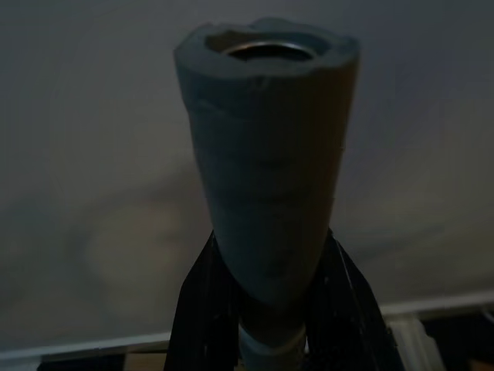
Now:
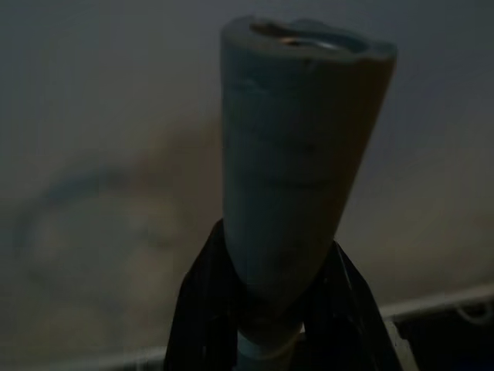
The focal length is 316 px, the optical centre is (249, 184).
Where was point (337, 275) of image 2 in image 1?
on the gripper
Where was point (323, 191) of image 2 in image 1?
on the gripper
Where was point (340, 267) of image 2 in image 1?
on the gripper
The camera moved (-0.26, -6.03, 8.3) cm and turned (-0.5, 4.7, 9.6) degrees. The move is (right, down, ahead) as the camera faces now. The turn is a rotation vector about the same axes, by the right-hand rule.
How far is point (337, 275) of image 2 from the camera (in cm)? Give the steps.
Same point in image 1: it moves with the camera, so can't triangulate
Depth ≈ 6.7 cm
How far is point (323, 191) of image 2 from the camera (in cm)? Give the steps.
Same point in image 1: it moves with the camera, so can't triangulate
Depth ≈ 5.7 cm
